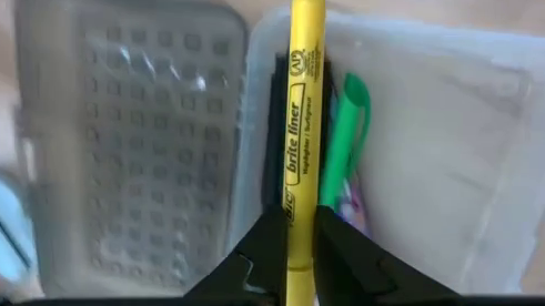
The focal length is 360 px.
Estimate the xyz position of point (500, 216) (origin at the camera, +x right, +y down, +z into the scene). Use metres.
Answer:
(0.116, 0.033, 0.183)

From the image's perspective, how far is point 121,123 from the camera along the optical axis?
9.06 inches

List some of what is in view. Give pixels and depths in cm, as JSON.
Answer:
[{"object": "green pen", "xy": [343, 138], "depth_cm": 17.6}, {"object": "yellow highlighter", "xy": [299, 121], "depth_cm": 10.1}]

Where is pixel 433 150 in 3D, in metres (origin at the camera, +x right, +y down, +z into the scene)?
(0.082, -0.001, 0.185)

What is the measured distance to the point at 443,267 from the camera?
199 millimetres

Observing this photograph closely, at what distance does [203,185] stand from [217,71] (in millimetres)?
74

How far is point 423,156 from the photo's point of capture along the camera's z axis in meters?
0.187

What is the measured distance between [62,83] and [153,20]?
0.074 metres

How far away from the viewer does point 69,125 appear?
0.235 metres

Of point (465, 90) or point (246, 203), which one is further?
point (246, 203)

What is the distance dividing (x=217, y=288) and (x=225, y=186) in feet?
0.561

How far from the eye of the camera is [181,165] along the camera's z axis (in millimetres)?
232

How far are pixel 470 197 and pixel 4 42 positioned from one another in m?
0.336

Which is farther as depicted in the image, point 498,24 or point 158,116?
point 158,116

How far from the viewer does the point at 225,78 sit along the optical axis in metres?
0.208

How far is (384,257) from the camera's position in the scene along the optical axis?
0.072 meters

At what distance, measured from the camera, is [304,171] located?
10.1 centimetres

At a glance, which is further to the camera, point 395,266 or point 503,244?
point 503,244
